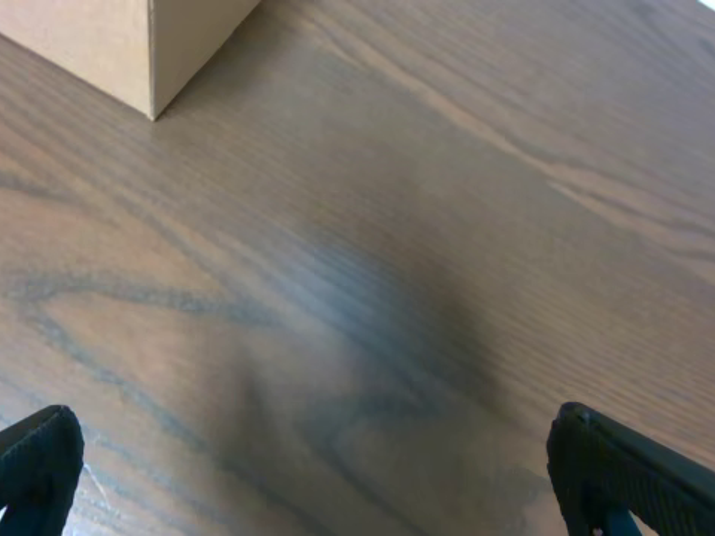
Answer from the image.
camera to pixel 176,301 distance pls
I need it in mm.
roughly 214 mm
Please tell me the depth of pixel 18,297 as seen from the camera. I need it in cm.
roughly 19.0 cm
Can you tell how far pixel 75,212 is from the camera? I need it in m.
roughly 0.213 m
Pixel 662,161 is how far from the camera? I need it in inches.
roughly 15.0 in
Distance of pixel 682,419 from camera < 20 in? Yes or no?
yes
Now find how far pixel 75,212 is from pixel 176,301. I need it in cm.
roughly 6.4 cm
